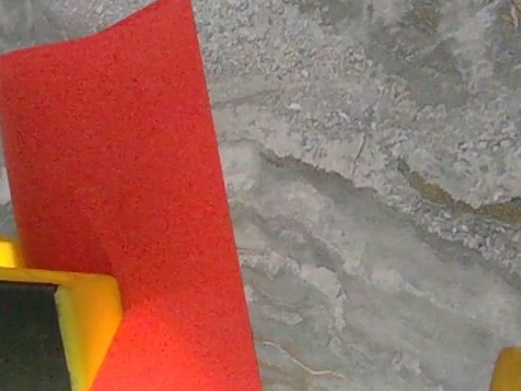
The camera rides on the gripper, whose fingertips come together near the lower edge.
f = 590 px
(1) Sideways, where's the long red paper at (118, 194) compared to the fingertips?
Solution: 41 millimeters left.
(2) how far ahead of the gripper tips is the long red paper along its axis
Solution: 118 millimeters.
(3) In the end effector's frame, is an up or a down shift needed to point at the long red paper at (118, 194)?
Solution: Down.
